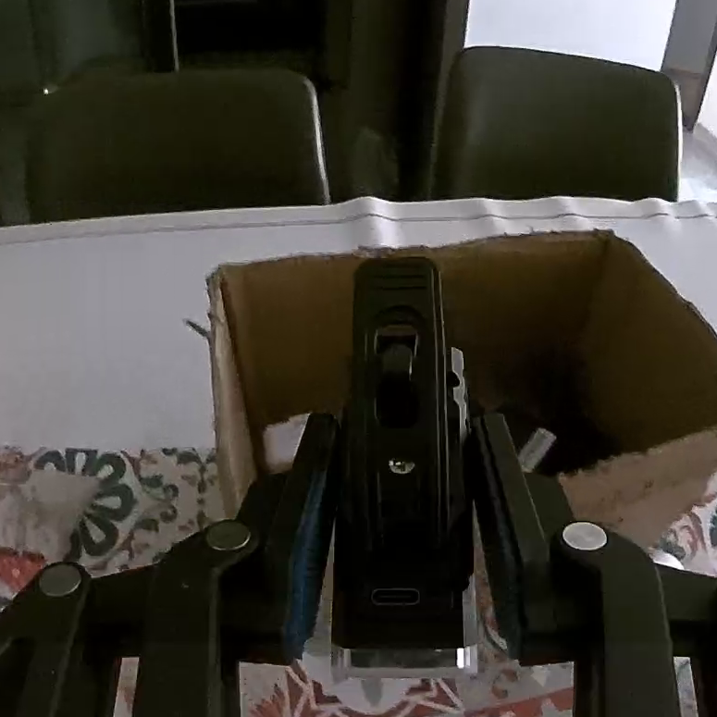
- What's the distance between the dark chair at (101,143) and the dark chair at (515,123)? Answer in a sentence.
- It comes to 55 centimeters.
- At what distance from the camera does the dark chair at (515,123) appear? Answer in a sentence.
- I'd say 77 centimeters.
